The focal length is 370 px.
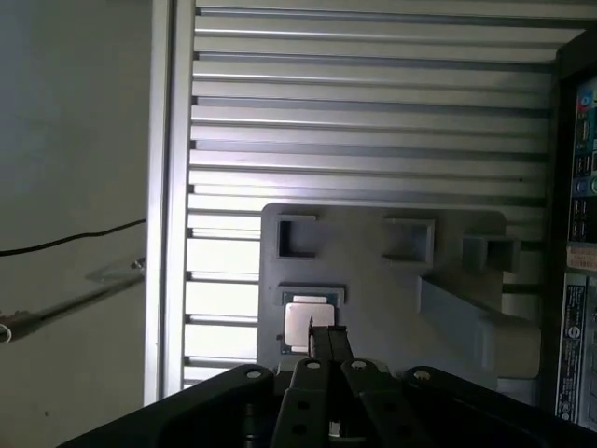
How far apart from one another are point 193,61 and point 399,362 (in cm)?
32.9

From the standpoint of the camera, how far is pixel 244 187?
0.33 meters

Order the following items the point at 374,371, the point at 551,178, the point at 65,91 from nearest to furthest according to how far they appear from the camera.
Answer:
the point at 374,371, the point at 551,178, the point at 65,91

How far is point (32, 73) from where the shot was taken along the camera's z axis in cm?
117.0

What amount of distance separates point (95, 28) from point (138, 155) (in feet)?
1.40

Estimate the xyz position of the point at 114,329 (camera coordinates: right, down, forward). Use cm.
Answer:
(-60.1, 32.6, 118.8)

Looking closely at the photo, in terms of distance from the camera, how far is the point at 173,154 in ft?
1.09

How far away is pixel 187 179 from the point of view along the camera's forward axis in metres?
0.34

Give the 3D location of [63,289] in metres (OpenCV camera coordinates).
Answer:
(-0.768, 0.200, 1.191)

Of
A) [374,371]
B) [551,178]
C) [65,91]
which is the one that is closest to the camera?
[374,371]

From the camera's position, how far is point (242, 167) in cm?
33.3

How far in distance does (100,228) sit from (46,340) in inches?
16.24

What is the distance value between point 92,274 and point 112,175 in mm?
330

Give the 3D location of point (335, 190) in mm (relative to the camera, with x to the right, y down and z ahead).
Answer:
(32, -34, 333)

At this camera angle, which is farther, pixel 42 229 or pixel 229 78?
pixel 42 229

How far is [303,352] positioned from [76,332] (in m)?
1.16

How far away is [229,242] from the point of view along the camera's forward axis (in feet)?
1.10

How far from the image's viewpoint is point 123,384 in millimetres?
1193

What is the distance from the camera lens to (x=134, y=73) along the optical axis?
1.17m

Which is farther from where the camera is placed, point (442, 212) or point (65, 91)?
point (65, 91)

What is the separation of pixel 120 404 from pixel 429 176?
1.28 metres

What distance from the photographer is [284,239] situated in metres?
0.33
